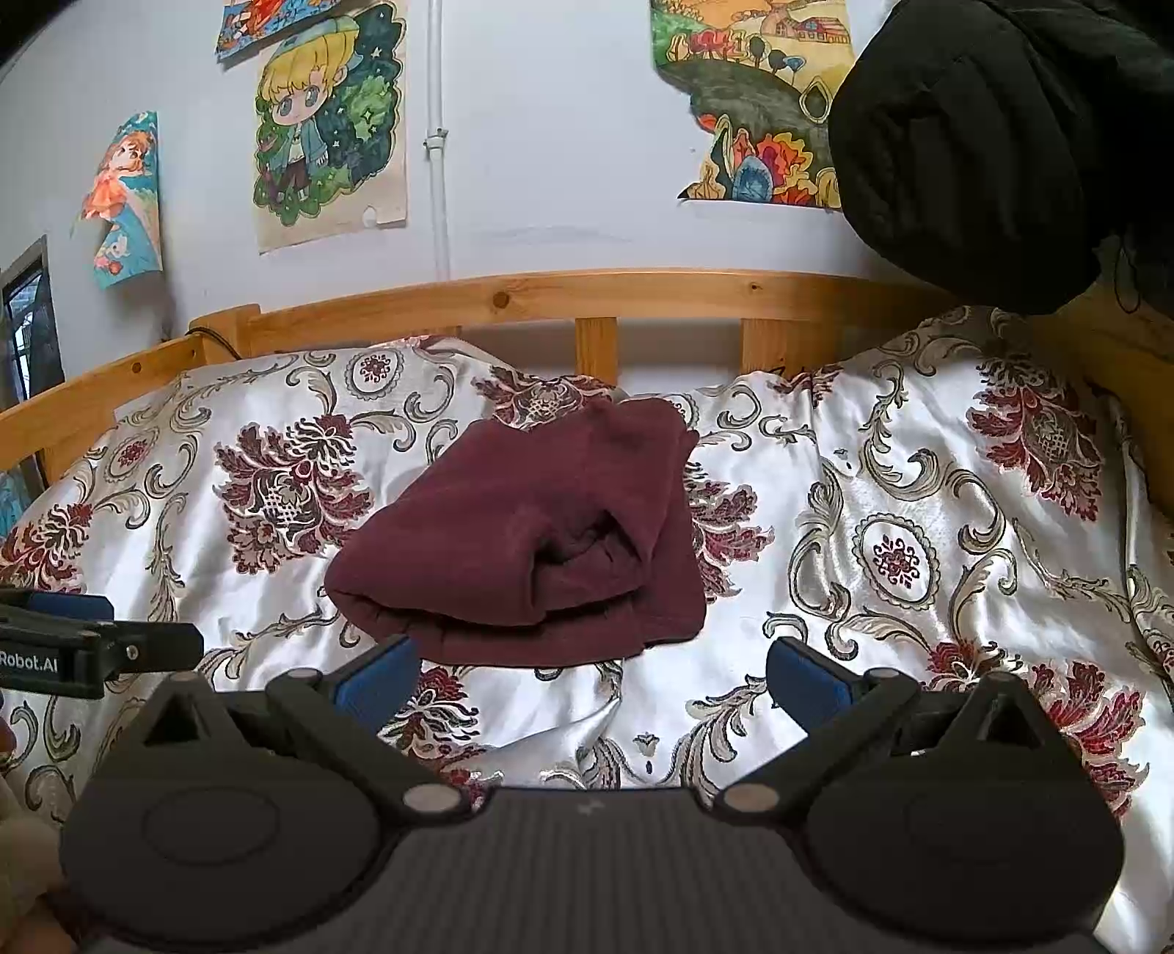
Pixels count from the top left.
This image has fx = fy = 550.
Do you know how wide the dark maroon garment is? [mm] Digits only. 217
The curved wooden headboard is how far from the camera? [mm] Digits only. 557
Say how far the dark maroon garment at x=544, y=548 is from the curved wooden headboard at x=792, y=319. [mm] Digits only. 423
